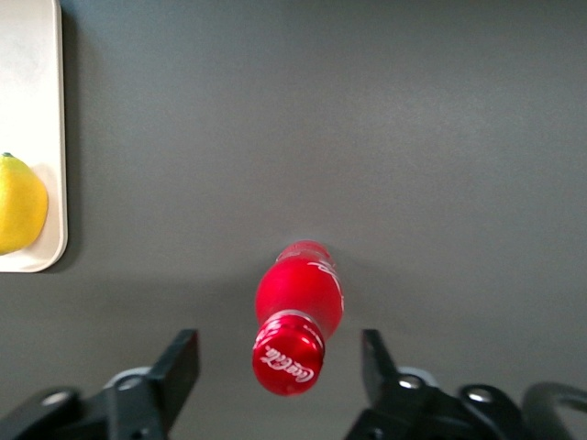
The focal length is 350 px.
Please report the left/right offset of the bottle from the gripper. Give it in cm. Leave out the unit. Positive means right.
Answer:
+1.0
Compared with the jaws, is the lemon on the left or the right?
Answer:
left
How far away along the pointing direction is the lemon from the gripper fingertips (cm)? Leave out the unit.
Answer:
13.4
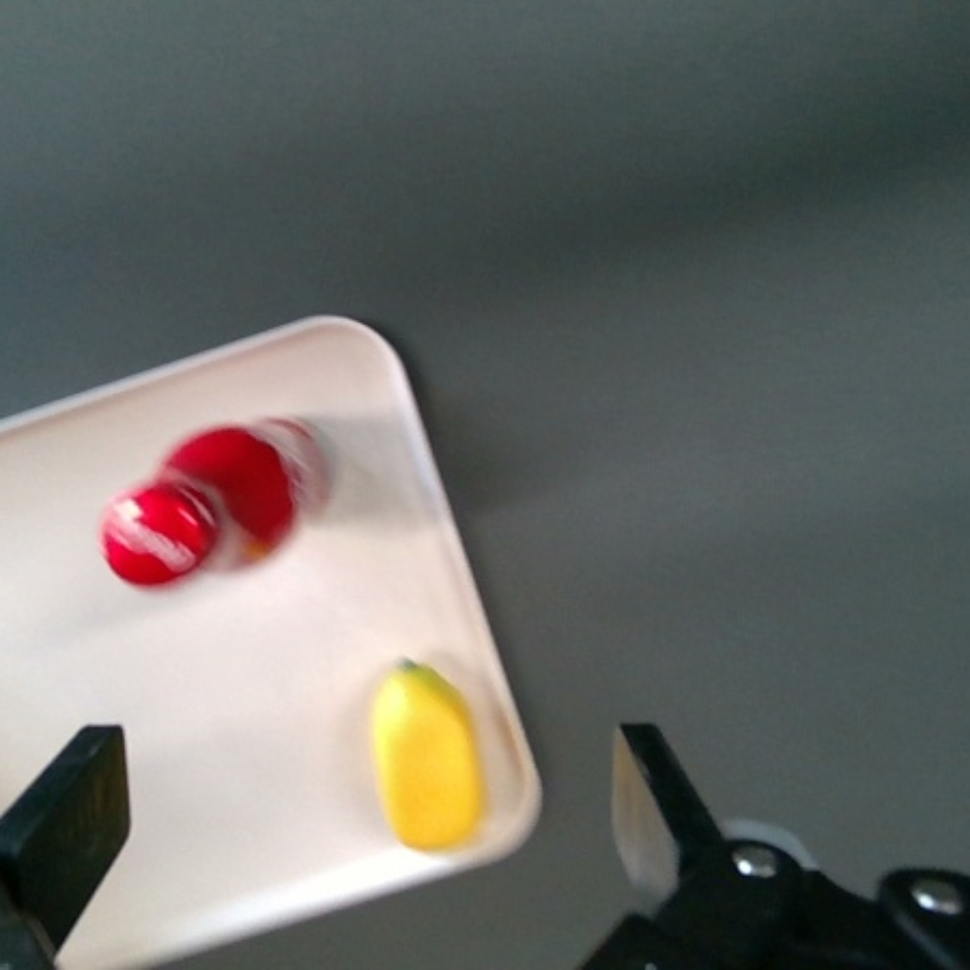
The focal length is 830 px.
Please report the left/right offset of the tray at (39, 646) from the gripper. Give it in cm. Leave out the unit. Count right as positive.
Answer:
-16.9
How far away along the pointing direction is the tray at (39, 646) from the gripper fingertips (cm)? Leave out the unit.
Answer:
22.8
